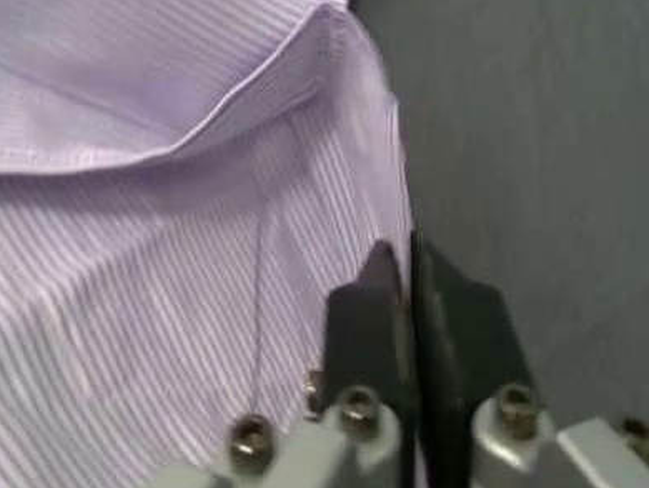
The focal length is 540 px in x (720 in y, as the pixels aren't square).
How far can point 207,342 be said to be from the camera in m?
0.182

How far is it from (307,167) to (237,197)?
0.087 ft

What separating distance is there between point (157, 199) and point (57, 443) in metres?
0.068

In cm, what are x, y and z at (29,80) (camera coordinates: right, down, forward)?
(-10.1, -4.2, 19.0)

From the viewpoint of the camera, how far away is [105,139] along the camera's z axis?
0.192 metres

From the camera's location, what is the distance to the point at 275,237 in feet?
0.636

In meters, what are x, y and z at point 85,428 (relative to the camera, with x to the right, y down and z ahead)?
(-0.075, 0.044, 0.171)

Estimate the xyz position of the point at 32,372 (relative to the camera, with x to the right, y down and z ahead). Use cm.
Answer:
(-9.2, 3.0, 17.2)

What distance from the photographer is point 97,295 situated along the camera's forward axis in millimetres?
181

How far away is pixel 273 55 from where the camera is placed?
0.601 feet

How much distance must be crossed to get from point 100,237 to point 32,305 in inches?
1.04

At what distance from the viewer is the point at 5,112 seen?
18.9cm

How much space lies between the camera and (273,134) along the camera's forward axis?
0.201 metres

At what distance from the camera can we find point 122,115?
0.633 feet

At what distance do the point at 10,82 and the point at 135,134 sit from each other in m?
0.043

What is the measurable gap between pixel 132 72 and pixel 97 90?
1.3 centimetres

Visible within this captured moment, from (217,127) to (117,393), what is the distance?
7.4cm

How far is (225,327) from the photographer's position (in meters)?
0.184
